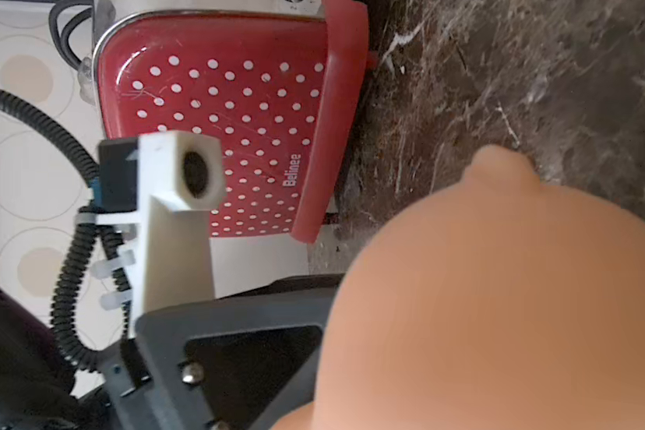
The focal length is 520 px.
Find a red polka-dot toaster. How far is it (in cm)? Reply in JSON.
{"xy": [228, 22], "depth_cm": 33.5}
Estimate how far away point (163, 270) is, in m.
0.229
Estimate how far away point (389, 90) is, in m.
0.364
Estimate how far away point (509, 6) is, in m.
0.228
